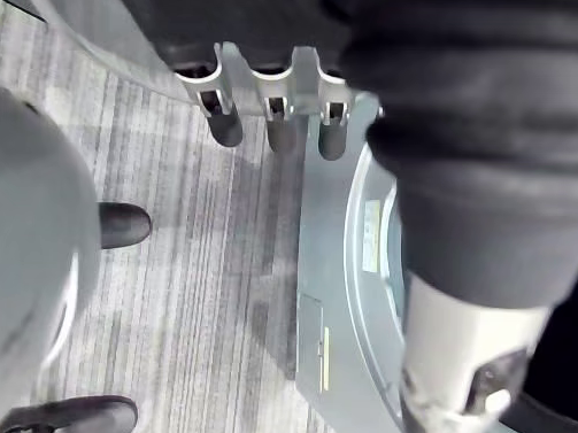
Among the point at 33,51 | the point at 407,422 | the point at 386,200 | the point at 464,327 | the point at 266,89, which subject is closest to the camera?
the point at 464,327

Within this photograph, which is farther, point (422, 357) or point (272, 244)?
point (272, 244)

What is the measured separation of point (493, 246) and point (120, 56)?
22.3 cm

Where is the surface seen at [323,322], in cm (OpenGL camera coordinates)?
(5.3, -15.8, -52.2)

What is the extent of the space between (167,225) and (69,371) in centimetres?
25.2

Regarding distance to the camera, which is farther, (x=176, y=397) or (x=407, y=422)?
(x=176, y=397)

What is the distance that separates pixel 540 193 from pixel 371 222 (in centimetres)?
36.3

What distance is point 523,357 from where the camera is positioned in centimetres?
7.2

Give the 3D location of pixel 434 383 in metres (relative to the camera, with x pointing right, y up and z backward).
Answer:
(0.037, -0.042, -0.085)

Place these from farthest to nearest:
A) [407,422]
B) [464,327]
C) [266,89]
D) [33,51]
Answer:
[33,51], [266,89], [407,422], [464,327]

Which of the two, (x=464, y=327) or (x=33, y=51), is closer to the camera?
(x=464, y=327)

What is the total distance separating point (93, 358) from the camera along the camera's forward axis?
1.860 ft

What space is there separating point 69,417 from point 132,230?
278 mm

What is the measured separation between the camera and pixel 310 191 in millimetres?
573

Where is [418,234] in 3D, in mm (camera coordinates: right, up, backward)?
(25, -3, -64)

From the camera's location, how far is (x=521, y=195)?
4.9 centimetres

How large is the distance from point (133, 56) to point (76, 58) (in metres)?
0.428

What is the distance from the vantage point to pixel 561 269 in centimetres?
5.8

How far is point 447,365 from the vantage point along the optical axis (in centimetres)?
7.7

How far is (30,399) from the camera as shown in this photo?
0.541 m

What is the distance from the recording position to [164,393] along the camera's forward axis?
1.980 ft

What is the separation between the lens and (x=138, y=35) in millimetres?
190
